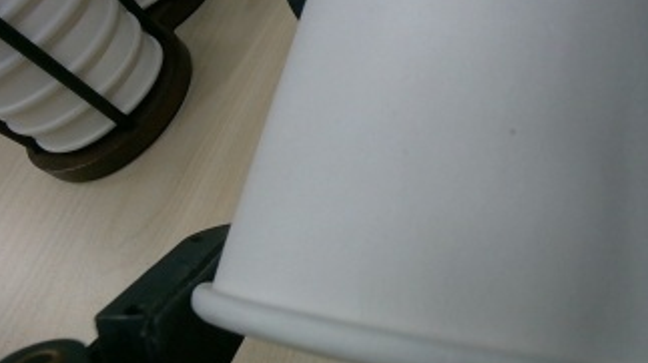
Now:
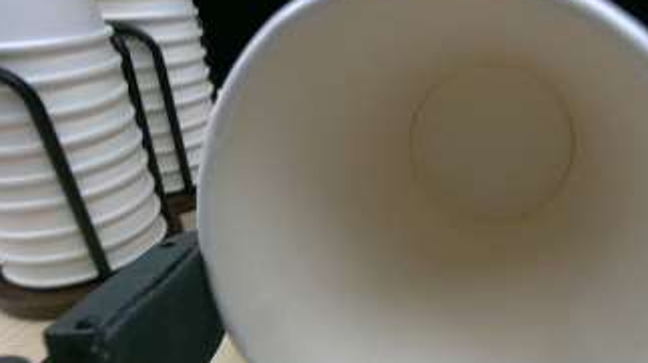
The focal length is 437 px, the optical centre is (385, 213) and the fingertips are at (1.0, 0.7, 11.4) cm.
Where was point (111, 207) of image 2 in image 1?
[80, 47]
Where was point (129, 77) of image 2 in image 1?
out of view
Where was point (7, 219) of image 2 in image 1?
out of view
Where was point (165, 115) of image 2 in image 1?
out of view
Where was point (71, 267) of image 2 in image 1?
[85, 123]
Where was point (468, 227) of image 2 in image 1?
out of view
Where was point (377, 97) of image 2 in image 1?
out of view
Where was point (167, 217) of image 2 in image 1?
[157, 36]
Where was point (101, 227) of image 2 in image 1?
[83, 73]
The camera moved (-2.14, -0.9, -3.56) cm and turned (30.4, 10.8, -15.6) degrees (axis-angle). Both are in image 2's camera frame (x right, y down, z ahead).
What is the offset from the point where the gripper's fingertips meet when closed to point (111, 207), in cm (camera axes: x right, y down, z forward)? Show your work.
In image 1: (80, 47)
Lens distortion: small
Without the rotation = (80, 47) rotated by (-30.4, -10.8, 15.6) degrees = (12, 189)
Parallax in x = 12 - 111 = -99 px
Pixels from centre = 12 - 385 = -373 px
Depth = (focal length × move right - pixels from centre × move ahead) / parallax = (437 × (-2.14) - (-373) × (-3.56)) / (-99) = (-935.18 - 1327.88) / (-99) = -2263.06 / (-99) = 22.9 cm
Right of the camera = (x - centre x) × depth / focal length = (111 - 385) × 22.9 / 437 = -14.4 cm
Down from the camera = (y - centre y) × depth / focal length = (207 - 213) × 22.9 / 437 = -0.3 cm
From the fingertips = (right, down, depth) - fingertips = (-14.4, -0.3, 22.9) - (1.0, 0.7, 11.4) = (-15.4, -1.0, 11.5) cm
Is that point where the fingertips would close? no
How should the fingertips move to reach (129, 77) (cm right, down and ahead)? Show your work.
In image 1: out of view, so can't triangulate
Estimated depth ≈ 24.1 cm
Right of the camera ≈ -14.3 cm
Down from the camera ≈ -7.6 cm
From the fingertips = (right, down, depth) - fingertips = (-14.3, -7.6, 24.1) - (1.0, 0.7, 11.4) = (-15.3, -8.3, 12.7) cm
Is that point where the fingertips would close? no
